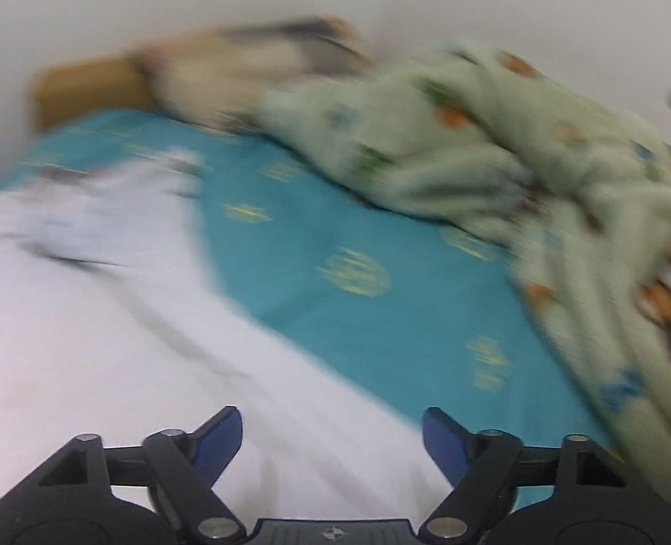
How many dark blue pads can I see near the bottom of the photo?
There are two dark blue pads.
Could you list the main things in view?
I can see a white cloth, a teal sheet with yellow markings, a pale green patterned blanket, a checked cushion-like item, a brown padded-looking object, a pale wall and a black gripper.
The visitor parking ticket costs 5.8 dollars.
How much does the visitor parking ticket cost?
The visitor parking ticket costs 5.8 dollars.
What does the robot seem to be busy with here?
It seems to be handling or tidying a white cloth on a bed.
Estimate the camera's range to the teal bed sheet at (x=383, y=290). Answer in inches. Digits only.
16.1
